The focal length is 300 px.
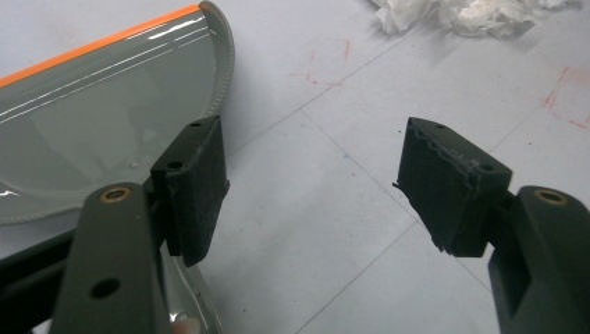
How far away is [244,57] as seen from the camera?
0.207 m

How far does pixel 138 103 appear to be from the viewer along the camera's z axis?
189 millimetres

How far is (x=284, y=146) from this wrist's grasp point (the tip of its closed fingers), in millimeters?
66

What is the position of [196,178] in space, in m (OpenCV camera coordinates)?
(-0.027, 0.003, 0.082)

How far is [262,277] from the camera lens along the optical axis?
0.456 feet

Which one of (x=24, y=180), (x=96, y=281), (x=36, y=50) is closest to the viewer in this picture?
(x=96, y=281)

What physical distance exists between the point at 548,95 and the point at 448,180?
0.526 feet

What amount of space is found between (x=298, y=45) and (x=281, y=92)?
45 mm

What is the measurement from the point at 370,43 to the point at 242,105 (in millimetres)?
100

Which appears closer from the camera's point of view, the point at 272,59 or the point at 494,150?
the point at 494,150

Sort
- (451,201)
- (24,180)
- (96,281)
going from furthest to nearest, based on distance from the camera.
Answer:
(24,180)
(451,201)
(96,281)

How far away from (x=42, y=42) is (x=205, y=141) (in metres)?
0.219

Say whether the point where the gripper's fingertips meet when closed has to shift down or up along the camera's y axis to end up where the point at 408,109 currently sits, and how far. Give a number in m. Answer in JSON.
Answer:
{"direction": "up", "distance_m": 0.030}

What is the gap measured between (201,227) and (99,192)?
2.7 centimetres

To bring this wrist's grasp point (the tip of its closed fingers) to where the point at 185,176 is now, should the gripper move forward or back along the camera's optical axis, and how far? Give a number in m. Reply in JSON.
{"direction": "back", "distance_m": 0.031}

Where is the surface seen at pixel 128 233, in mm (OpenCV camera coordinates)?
(-36, 14, 64)

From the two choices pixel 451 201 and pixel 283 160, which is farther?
pixel 283 160

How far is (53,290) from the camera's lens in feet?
0.212

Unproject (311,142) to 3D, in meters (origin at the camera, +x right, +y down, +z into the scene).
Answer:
(0.009, -0.014, 0.173)

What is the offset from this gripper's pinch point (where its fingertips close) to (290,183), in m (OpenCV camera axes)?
(-0.007, 0.013, 0.054)

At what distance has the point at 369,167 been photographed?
6.47 inches

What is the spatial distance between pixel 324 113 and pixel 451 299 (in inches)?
4.56

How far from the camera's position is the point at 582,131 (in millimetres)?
170

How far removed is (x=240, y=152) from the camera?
17.1cm

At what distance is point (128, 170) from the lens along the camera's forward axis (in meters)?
0.167

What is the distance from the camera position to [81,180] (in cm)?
16.5
